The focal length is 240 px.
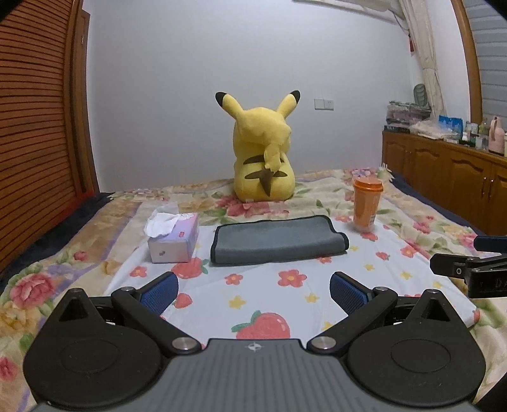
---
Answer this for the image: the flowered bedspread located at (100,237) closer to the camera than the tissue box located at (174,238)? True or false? false
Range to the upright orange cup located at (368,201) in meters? 0.552 m
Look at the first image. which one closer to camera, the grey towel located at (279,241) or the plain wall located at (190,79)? the grey towel
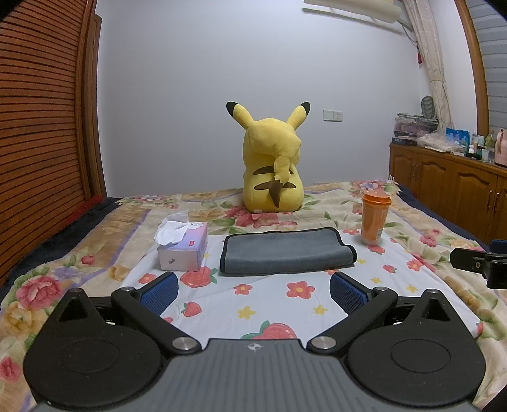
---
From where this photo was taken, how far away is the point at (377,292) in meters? 0.091 m
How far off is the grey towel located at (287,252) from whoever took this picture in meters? 0.539 m
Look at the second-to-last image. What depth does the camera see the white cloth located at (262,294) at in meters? 0.393 m
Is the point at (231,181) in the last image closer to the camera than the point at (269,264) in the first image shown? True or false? false
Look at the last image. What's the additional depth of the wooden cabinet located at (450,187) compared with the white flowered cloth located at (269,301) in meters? 0.762 m
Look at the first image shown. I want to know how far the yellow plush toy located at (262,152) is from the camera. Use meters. 0.833 m
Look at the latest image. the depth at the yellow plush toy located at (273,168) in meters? 0.851 m
